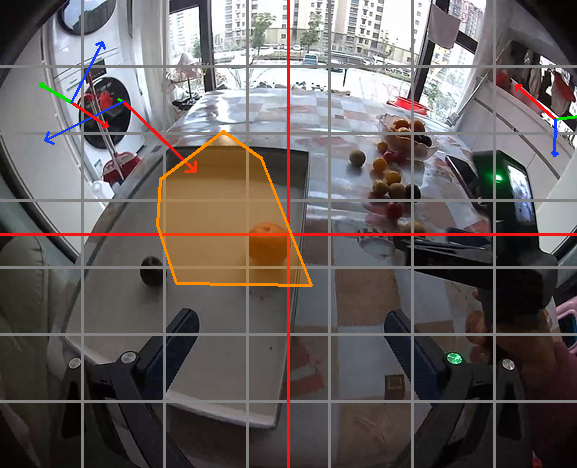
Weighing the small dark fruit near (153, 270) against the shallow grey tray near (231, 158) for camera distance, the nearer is the small dark fruit.
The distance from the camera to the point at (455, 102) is 122.0 cm.
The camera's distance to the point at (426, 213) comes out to 25.9 cm.
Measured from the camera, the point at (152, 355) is 6.4 cm away.
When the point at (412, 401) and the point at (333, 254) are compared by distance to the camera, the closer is the point at (412, 401).
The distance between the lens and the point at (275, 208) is 24.2 cm.
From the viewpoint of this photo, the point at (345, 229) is 23.3 cm away.
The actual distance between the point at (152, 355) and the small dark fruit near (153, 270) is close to 12.6 cm.
